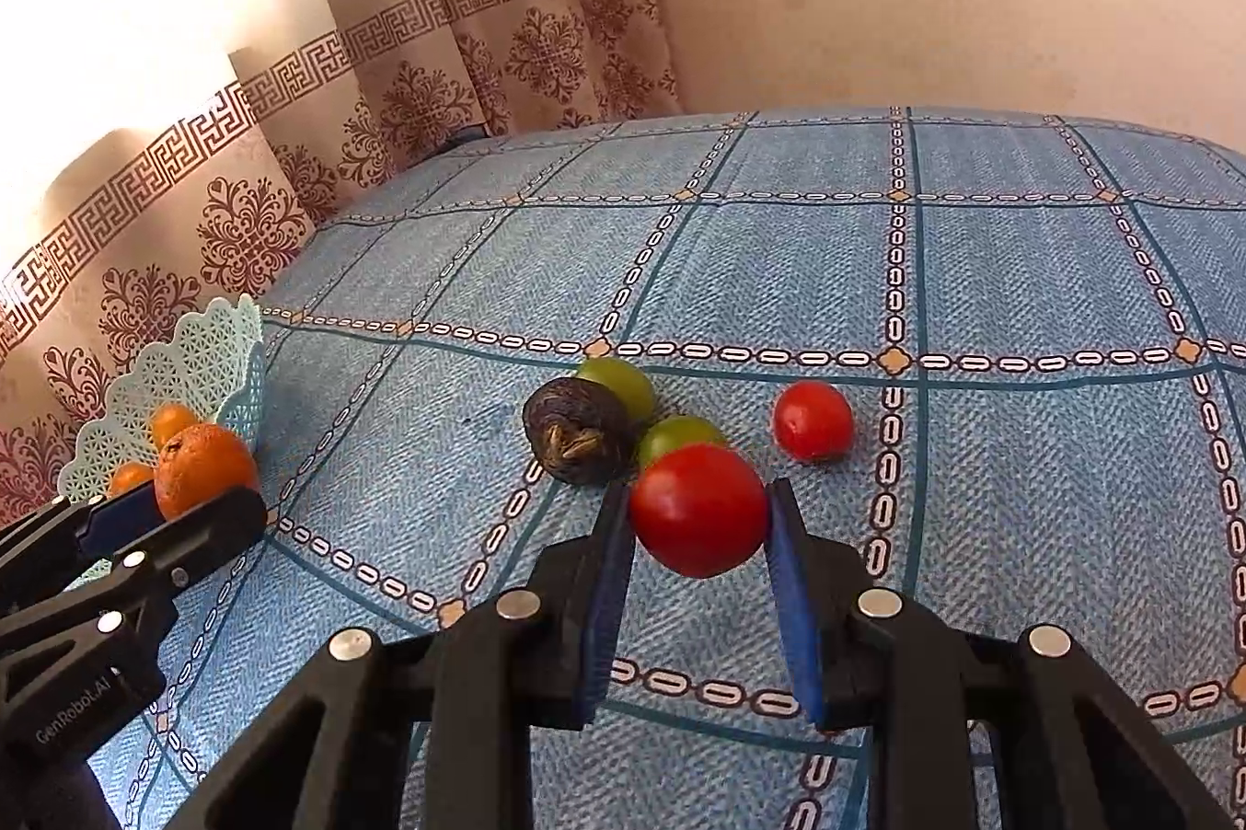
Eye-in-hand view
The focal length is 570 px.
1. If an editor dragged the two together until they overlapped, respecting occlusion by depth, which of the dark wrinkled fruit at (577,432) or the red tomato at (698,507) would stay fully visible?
The red tomato.
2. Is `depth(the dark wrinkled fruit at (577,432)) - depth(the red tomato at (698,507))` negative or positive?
Positive.
